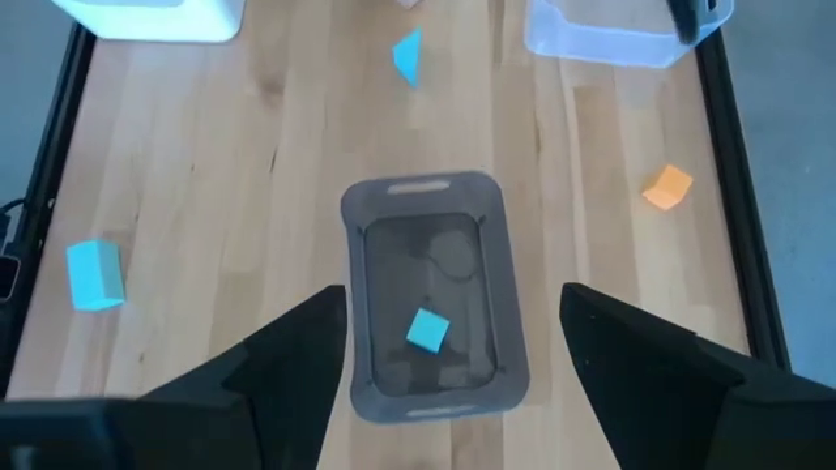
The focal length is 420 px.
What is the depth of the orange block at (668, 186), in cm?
40.8
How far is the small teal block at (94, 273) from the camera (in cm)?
41.4
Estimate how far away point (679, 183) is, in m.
0.422
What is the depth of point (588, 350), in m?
0.092
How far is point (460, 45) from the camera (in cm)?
50.1
